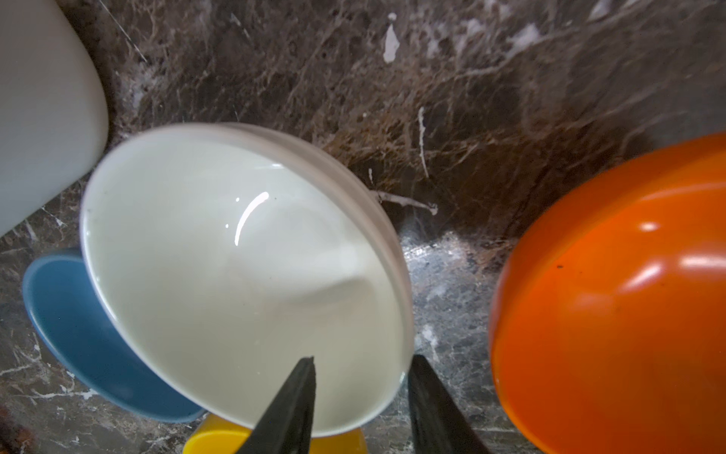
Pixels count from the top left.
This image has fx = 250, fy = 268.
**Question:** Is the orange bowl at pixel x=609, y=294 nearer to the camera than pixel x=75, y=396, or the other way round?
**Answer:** The orange bowl at pixel x=609, y=294 is nearer.

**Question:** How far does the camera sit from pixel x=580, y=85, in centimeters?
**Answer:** Around 9.3 centimeters.

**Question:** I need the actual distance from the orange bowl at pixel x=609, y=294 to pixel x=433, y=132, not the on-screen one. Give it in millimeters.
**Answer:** Looks like 99 millimeters.

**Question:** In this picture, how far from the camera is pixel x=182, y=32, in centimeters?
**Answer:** Approximately 11.3 centimeters.

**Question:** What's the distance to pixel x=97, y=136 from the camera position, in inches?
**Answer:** Somewhere near 4.9 inches.

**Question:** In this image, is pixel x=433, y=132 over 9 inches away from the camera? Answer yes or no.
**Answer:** No.

